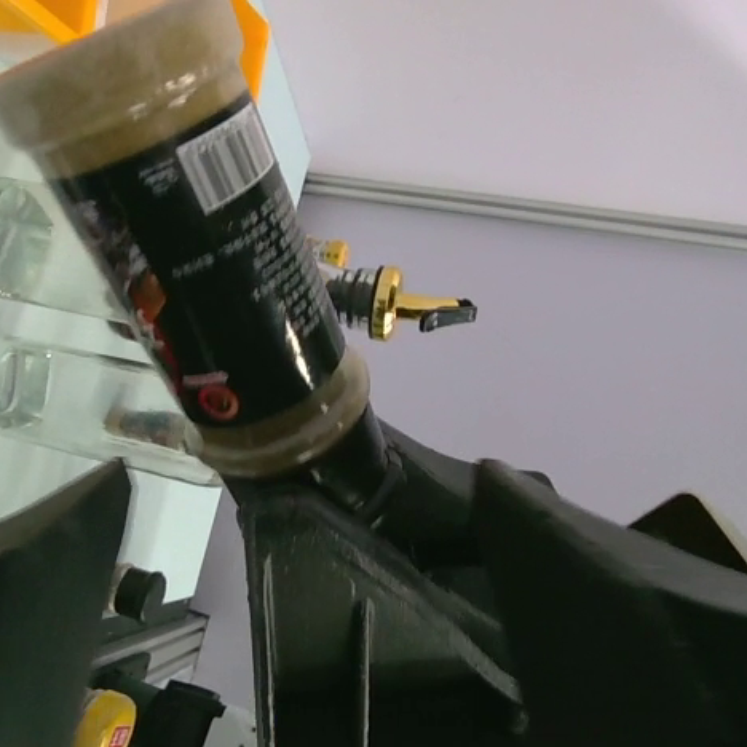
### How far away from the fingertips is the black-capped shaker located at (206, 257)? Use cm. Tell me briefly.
Something like 6.1cm.

